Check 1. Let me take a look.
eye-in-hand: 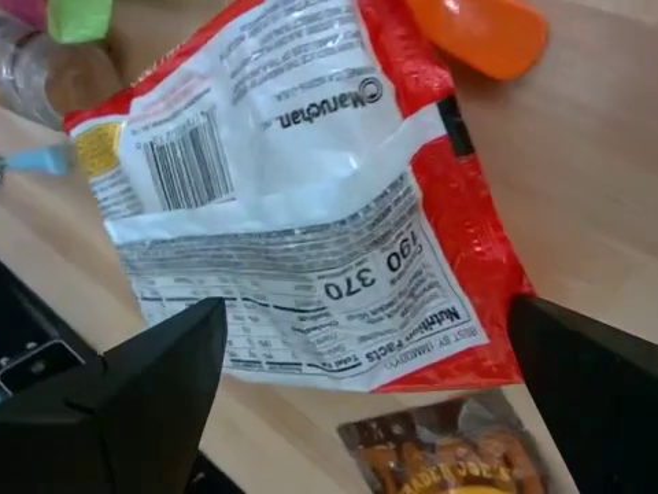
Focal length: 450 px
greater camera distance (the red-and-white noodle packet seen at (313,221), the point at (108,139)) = the point at (108,139)
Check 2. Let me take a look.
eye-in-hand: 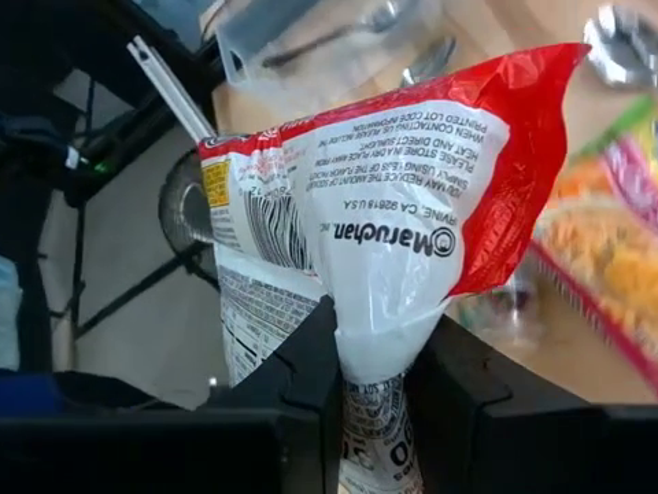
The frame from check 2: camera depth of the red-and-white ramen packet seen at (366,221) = 0.08 m
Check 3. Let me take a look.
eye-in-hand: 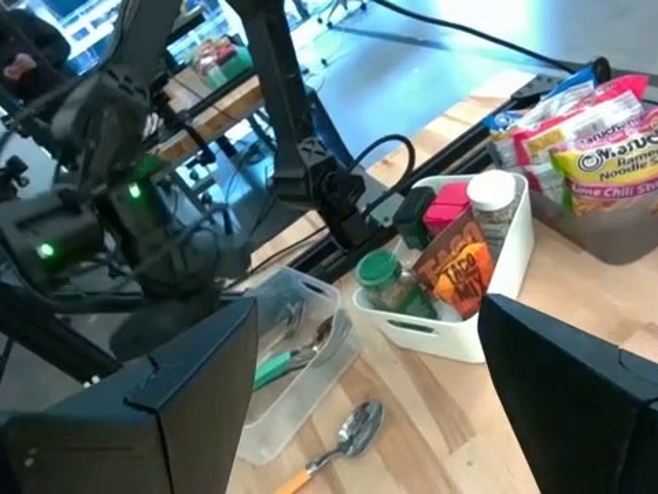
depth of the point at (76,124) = 0.36 m
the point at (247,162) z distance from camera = 3.06 m
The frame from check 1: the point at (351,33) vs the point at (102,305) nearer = the point at (351,33)
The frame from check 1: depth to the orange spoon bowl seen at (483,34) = 0.10 m
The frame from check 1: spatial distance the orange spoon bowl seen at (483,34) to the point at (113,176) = 0.11 m
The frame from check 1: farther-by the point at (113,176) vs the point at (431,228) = 0.04 m
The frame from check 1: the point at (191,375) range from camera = 0.09 m
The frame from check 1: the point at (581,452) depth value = 0.08 m
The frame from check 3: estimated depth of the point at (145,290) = 0.41 m
